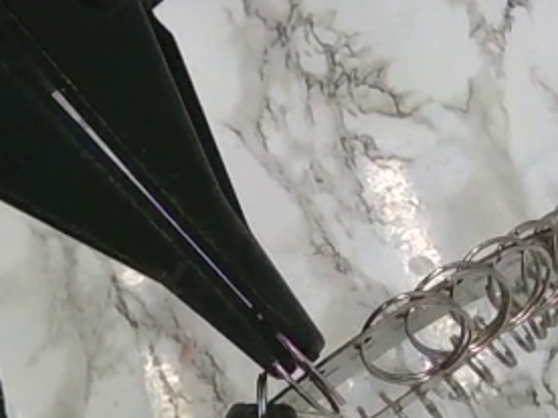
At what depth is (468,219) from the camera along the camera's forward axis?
0.357 meters

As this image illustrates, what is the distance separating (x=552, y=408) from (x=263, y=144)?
0.598ft

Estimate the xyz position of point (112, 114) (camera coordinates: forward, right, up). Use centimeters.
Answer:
(12.2, -2.5, 1.4)

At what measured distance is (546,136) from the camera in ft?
1.200

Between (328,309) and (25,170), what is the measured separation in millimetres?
246

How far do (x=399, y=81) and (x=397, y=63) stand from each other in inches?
0.41

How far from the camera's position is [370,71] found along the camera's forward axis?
399mm

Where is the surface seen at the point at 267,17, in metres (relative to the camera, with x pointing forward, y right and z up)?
(0.425, -0.005, 0.097)

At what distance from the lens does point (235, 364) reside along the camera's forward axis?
0.352 m

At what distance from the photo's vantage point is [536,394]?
1.046ft

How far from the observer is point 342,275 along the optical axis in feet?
1.176

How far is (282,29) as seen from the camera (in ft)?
1.380

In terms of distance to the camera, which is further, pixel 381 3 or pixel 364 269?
pixel 381 3

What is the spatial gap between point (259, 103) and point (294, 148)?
0.032m

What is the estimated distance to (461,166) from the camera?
0.368 metres

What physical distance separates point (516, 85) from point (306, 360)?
0.264m

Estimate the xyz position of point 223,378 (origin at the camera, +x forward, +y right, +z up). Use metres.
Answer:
(0.350, -0.025, -0.076)

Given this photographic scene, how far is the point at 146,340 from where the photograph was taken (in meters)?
0.365

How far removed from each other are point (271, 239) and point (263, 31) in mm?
115
